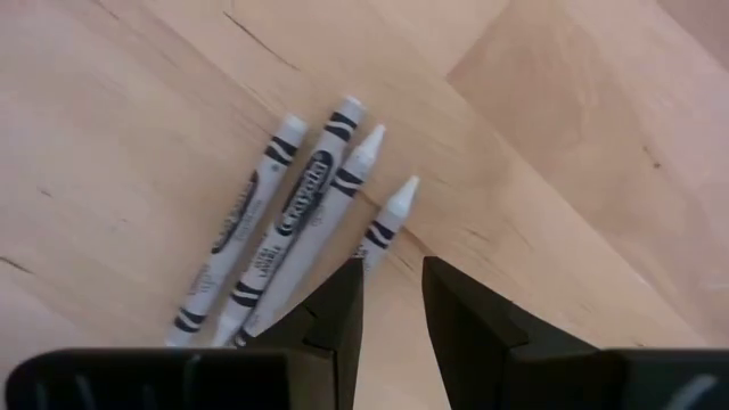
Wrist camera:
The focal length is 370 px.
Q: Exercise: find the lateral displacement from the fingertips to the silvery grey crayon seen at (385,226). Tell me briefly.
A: 0.3cm to the left or so.
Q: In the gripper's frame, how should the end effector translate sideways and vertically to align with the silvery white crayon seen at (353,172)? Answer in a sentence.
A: Go 1.4cm to the left and 2.5cm up.
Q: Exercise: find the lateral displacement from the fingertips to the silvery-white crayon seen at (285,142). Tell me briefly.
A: 3.5cm to the left or so.
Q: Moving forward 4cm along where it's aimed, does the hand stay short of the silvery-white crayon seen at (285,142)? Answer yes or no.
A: No
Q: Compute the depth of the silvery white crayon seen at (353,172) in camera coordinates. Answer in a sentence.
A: It's about 11.6cm away.
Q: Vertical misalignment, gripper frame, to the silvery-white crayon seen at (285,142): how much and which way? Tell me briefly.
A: About 3.4cm up.
